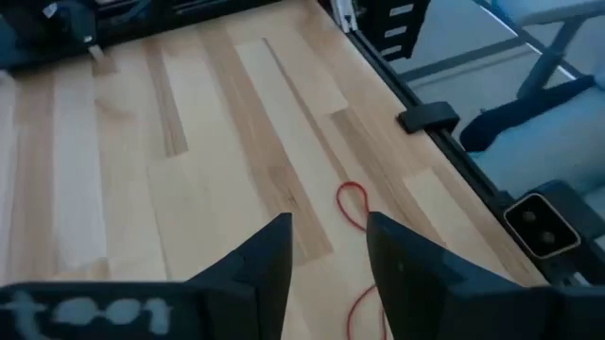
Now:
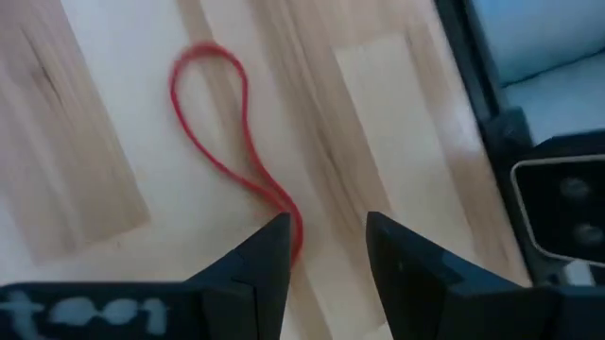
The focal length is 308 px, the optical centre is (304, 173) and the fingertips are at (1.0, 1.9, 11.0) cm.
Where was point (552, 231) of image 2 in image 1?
[532, 240]
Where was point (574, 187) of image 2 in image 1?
[530, 215]
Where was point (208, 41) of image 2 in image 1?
[348, 180]
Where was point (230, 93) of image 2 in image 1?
[359, 199]
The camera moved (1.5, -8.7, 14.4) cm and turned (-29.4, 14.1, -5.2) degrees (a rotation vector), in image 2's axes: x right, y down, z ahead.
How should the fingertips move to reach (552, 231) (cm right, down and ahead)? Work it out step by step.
Match in image 1: (532, 240)
Lens distortion: small
Corrected for the turn = (532, 240) rotated by (29.4, -14.1, 5.2) degrees = (433, 95)
Parallax in y = 95 - 231 = -136 px
Pixels from centre = 95 - 173 = -78 px
Depth = (focal length * move down - pixels from centre * move ahead) / parallax = (308 * (-8.7) - (-78) * 14.4) / (-136) = (-2679.6 - (-1123.2)) / (-136) = -1556.4 / (-136) = 11.4 cm
Right of the camera = (x - centre x) * depth / focal length = (552 - 304) * 11.4 / 308 = 9.2 cm
Down from the camera = (y - centre y) * depth / focal length = (231 - 173) * 11.4 / 308 = 2.1 cm
Offset = (right, down, depth) - fingertips = (9.2, 2.1, 11.4) - (1.0, 1.9, 11.0) = (8.2, 0.2, 0.4) cm
Between the fingers? no
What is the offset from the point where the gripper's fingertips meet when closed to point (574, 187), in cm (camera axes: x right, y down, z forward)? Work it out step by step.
Match in image 1: (530, 215)
Lens distortion: small
Corrected for the turn = (530, 215) rotated by (29.4, -14.1, 5.2) degrees = (439, 72)
Parallax in x = 439 - 574 = -135 px
Pixels from centre = 439 - 304 = 135 px
Depth = (focal length * move right - pixels from centre * move ahead) / parallax = (308 * 1.5 - 135 * 14.4) / (-135) = (462 - 1944) / (-135) = -1482 / (-135) = 11.0 cm
Right of the camera ~ 9.8 cm
Down from the camera ~ 0.5 cm
Offset = (right, down, depth) - fingertips = (9.8, 0.5, 11.0) - (1.0, 1.9, 11.0) = (8.8, -1.4, 0.0) cm
Between the fingers? no
